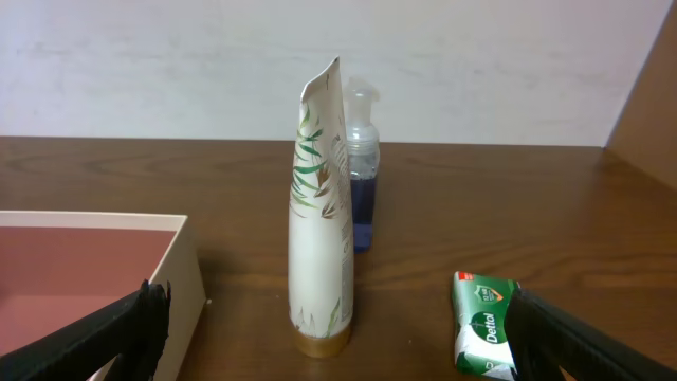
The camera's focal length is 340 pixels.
Q: Imagine showing someone this image flipped left-to-right; which object would they see farther right, the green soap pack or the pump bottle at pixel x=360, y=159?
A: the pump bottle
Q: After turning this image a quarter turn clockwise, is the pump bottle at pixel x=360, y=159 above or below the green soap pack?
A: above
Q: Cropping in from just one edge, from which edge, bottom or top, would the white tube survive longer than the green soap pack?
A: bottom
Q: Scrolling through this picture from its lower end, which of the green soap pack or the white tube do you come across first?
A: the green soap pack
